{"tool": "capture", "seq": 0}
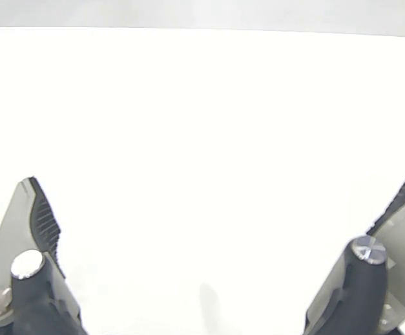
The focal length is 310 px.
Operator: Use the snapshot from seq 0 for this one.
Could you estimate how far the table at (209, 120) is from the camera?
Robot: 34.7 centimeters
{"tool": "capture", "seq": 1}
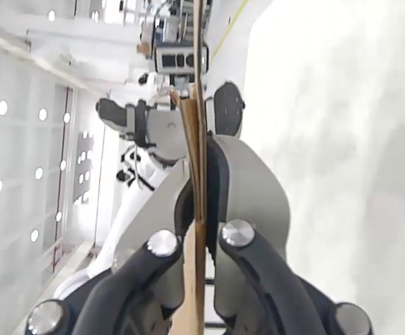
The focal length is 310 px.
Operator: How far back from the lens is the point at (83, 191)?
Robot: 730.9 centimeters
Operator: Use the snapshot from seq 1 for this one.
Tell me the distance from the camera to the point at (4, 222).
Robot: 582.5 centimeters
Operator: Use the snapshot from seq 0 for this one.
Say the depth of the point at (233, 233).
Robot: 28.8 centimeters
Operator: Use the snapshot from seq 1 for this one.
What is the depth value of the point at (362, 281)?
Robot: 25.8 centimeters
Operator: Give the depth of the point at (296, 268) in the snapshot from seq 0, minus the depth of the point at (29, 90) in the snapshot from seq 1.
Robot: -573.1 centimeters
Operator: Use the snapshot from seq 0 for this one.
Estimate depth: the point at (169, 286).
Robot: 28.5 centimeters
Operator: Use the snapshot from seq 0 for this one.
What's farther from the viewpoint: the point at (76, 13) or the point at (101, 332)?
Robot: The point at (76, 13)
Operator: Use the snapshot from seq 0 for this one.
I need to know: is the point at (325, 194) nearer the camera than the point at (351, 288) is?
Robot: No
